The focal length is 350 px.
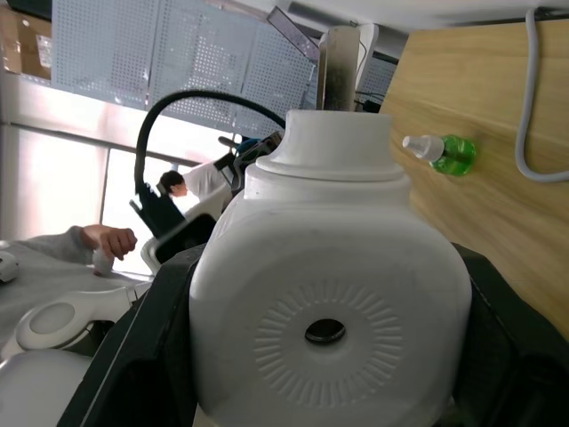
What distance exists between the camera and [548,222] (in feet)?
0.99

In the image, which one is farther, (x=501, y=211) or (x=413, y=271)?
(x=501, y=211)

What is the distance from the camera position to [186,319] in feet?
0.22

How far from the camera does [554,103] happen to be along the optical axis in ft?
1.05

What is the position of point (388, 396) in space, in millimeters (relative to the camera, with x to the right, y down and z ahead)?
(22, 37, 71)

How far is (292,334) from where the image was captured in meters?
0.07

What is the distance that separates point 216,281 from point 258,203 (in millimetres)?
18

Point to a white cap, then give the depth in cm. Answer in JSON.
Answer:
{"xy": [428, 147], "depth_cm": 39.0}

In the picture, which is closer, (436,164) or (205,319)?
(205,319)

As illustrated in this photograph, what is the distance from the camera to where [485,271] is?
72 millimetres

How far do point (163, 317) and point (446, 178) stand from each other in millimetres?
448

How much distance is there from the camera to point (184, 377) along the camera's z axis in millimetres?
65

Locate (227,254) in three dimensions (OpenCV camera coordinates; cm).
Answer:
(-1.0, 0.7, 6.3)

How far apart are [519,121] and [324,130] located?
0.38m

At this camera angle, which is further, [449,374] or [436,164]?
[436,164]

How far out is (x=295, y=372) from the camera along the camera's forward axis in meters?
0.07

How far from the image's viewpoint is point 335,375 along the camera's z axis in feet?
0.23
